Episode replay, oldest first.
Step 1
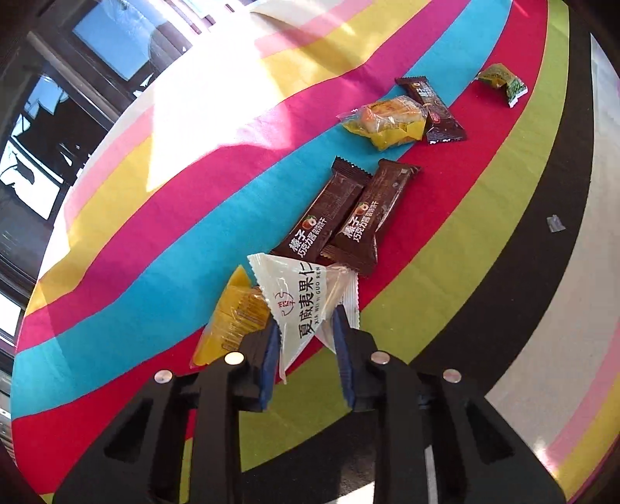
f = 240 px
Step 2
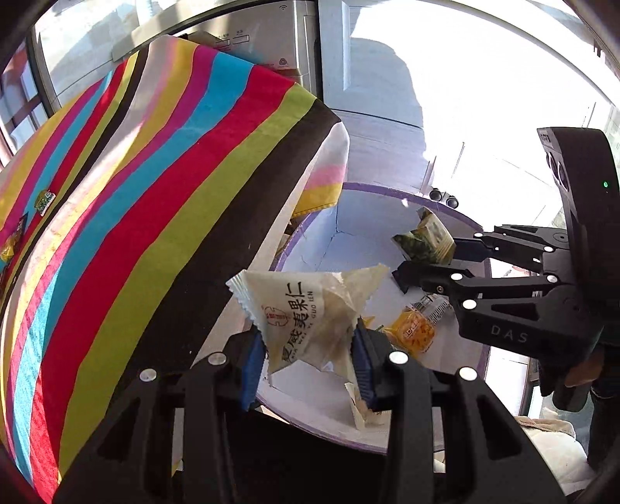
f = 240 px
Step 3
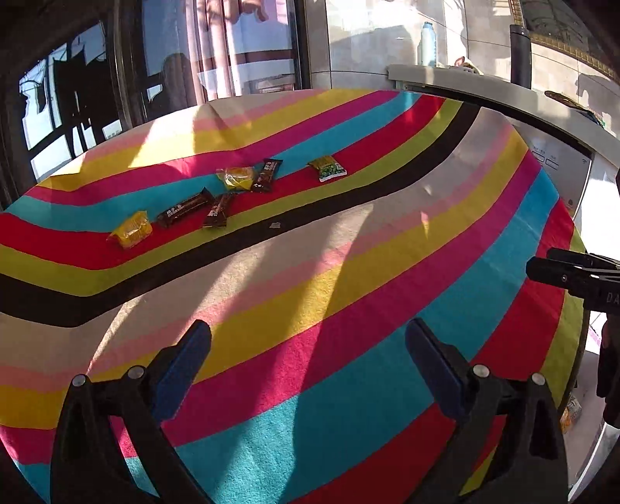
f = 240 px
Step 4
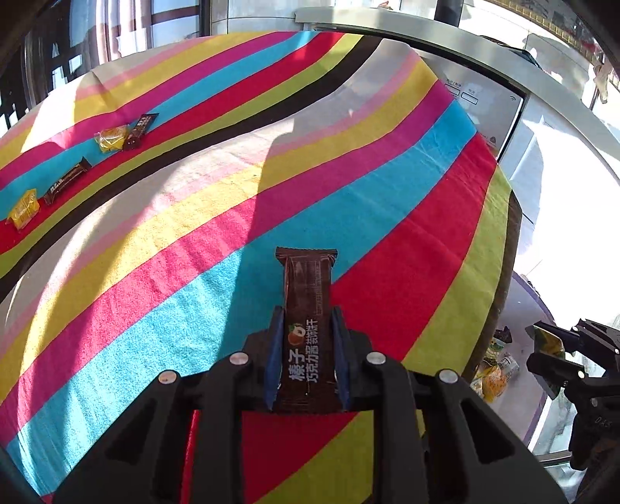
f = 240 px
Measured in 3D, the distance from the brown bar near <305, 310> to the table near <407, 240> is 11.7 centimeters.
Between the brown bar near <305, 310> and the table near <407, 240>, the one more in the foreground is the brown bar.
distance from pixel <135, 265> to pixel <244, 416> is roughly 13.6 centimeters
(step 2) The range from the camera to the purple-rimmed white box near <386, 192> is 33.4 centimeters.
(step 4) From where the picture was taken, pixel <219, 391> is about 6.1 centimeters away.
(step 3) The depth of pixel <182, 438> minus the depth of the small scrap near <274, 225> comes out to -18.7 centimeters.
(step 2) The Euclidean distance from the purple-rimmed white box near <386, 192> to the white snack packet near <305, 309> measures 28.8 centimeters.
